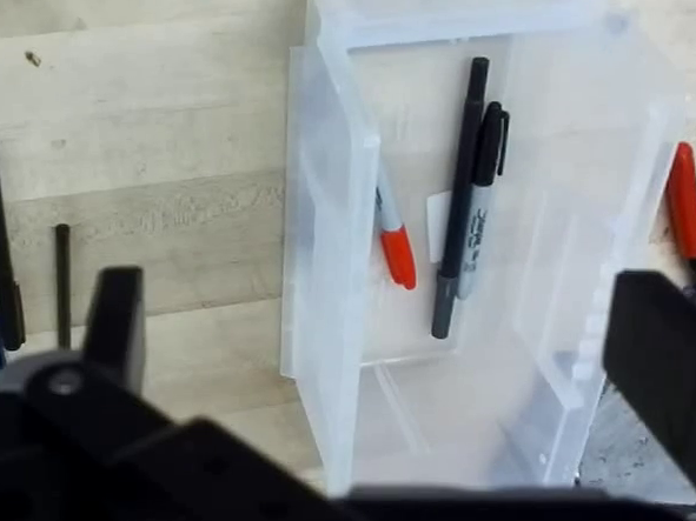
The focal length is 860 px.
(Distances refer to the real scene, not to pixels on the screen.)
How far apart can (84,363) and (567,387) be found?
0.419 m

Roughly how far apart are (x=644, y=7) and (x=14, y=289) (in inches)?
14.97

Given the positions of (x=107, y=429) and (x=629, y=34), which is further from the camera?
(x=629, y=34)

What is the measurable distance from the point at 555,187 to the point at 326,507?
0.482 metres

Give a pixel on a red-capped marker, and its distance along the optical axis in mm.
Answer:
(396, 249), 523 mm

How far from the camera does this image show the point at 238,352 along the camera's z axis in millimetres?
550

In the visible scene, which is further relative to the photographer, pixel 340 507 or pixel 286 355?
pixel 286 355

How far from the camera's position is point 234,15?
422 millimetres

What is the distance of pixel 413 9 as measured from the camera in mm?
389

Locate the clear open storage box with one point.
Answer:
(337,280)

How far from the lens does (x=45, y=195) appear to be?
0.445m

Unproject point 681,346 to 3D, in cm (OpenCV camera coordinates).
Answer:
(5.2, 1.3, 14.7)

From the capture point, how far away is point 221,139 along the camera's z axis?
1.505 feet

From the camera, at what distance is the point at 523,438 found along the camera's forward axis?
1.834ft

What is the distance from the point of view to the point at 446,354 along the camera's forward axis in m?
0.600

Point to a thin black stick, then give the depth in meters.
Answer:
[61,286], 0.476 meters

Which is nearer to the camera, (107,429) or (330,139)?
(107,429)

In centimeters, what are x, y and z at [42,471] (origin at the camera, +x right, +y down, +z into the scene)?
(-3.9, 2.7, 10.9)

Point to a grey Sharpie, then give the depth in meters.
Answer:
(477,226), 0.530 meters

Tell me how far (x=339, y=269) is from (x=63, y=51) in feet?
0.563

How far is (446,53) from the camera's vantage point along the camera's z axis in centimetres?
46.9
